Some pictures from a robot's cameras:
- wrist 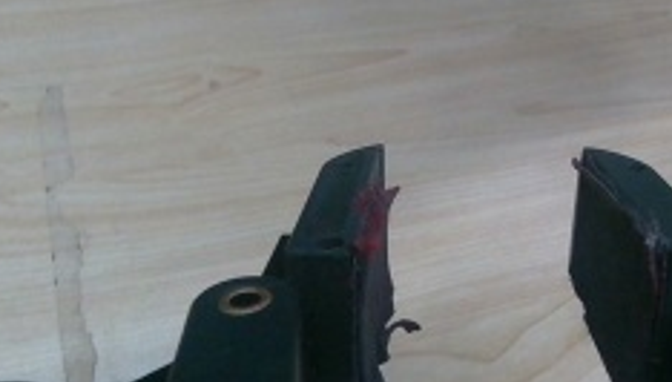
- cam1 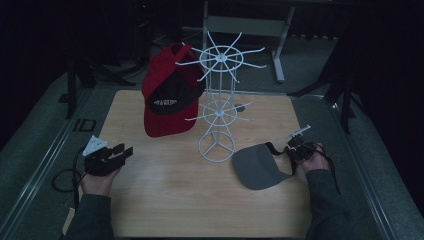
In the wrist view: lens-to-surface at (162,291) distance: 8.3 in
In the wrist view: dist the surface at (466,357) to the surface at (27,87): 8.1 in
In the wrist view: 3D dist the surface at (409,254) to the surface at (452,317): 1.1 in
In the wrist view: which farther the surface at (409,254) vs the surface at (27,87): the surface at (27,87)
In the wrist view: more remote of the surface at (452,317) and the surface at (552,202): the surface at (552,202)
